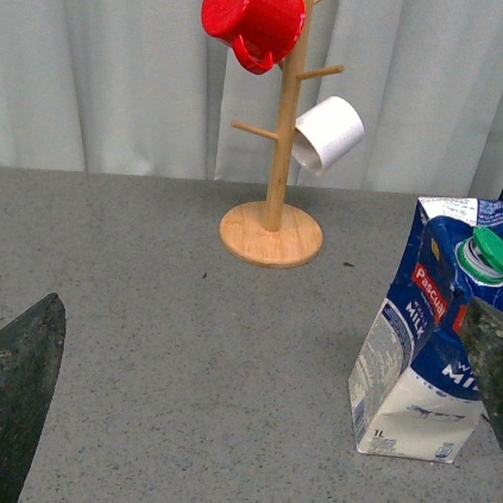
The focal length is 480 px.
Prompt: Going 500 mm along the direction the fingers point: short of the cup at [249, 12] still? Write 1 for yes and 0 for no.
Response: 0

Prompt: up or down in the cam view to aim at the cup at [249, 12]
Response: up

